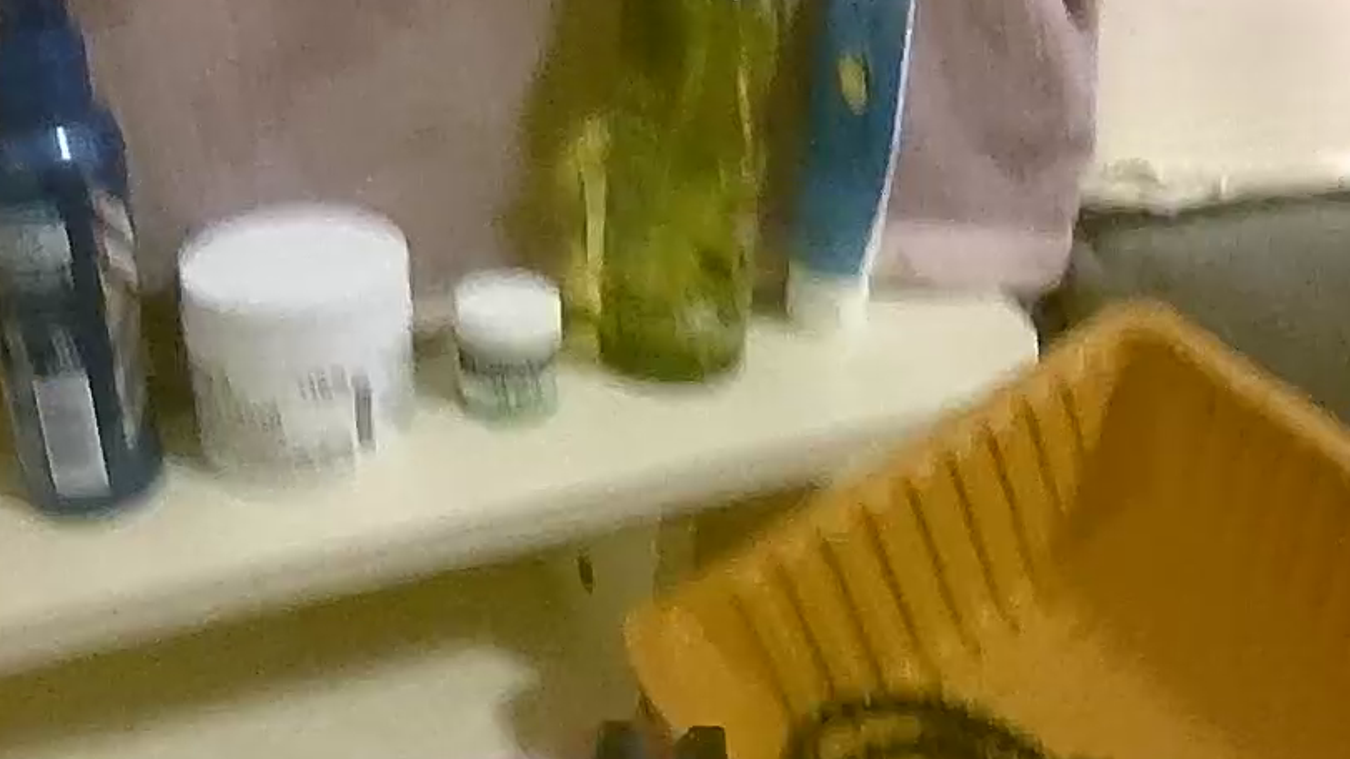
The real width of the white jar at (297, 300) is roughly 6 centimetres.
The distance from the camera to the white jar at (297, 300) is 30 centimetres.
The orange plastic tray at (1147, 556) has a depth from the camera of 41 centimetres.
